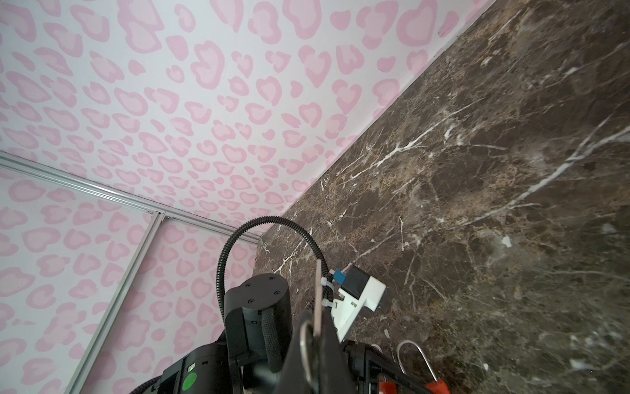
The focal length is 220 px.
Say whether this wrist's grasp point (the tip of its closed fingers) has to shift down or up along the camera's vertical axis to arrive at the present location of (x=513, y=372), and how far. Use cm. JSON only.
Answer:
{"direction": "down", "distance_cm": 9.8}

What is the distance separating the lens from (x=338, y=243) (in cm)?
48.3

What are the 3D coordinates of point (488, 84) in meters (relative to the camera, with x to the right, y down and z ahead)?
(0.248, -0.151, 0.313)

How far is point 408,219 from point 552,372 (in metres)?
0.203

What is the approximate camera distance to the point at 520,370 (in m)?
0.197

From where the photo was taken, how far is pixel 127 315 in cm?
68.5

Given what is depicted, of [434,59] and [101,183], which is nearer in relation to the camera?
[434,59]

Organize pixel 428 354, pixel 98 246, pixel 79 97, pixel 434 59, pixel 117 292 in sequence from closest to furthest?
pixel 428 354, pixel 434 59, pixel 79 97, pixel 117 292, pixel 98 246

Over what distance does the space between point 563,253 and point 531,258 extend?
0.076ft

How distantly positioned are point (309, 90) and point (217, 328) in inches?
31.93

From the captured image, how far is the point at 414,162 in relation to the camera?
379mm

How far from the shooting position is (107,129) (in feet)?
2.020

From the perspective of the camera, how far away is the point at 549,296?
197 mm

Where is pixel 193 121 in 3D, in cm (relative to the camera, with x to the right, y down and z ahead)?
(-32.2, -19.1, 59.1)

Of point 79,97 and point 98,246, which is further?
point 98,246

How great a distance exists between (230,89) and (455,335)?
1.936 ft

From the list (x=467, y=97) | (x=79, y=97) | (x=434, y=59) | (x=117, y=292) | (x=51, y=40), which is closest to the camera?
(x=467, y=97)

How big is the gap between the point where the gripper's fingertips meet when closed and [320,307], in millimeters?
9

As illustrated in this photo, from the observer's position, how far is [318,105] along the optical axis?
540 millimetres

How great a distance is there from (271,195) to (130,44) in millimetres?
506

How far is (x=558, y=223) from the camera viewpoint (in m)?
0.208

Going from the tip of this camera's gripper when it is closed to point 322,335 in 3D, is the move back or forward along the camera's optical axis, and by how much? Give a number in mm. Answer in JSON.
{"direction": "back", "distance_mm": 18}

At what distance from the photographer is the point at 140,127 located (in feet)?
1.996

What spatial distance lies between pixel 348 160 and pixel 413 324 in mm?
369

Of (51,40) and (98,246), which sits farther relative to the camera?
(98,246)

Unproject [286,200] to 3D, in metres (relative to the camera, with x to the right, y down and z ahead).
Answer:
(-0.098, 0.008, 0.817)

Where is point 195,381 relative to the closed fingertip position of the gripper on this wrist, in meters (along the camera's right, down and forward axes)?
(-0.116, 0.119, 0.124)
